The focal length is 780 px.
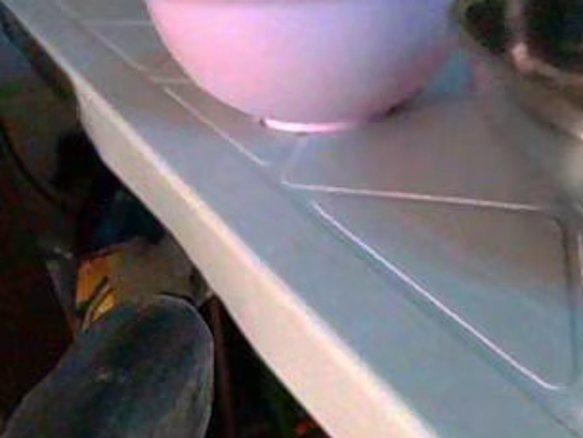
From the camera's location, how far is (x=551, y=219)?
0.800ft

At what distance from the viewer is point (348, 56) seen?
29.0 centimetres

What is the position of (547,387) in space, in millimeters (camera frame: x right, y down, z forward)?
(61, 40, 176)

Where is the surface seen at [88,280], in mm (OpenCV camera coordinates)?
(-207, 65, 832)

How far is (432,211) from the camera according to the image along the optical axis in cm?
26.0

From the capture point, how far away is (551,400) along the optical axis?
17.1 centimetres

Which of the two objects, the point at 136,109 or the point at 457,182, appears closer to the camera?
the point at 457,182

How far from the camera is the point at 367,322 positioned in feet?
0.692

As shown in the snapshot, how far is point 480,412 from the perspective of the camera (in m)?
0.172

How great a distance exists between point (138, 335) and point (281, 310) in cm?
15.2

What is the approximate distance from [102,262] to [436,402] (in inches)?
27.68

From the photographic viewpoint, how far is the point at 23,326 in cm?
50.0

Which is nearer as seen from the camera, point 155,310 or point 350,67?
point 155,310

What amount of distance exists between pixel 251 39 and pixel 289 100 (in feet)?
0.105

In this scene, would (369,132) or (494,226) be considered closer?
(494,226)

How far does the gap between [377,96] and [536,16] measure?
68 mm

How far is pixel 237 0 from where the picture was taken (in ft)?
0.920

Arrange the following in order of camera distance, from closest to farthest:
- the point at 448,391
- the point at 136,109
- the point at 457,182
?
the point at 448,391 → the point at 457,182 → the point at 136,109

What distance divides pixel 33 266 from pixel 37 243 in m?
0.015

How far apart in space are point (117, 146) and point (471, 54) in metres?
0.220

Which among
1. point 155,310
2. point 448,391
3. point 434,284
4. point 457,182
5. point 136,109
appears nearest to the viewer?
point 155,310

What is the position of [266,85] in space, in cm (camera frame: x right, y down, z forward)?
(-0.9, -5.1, 30.8)

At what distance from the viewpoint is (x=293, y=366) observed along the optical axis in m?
0.237
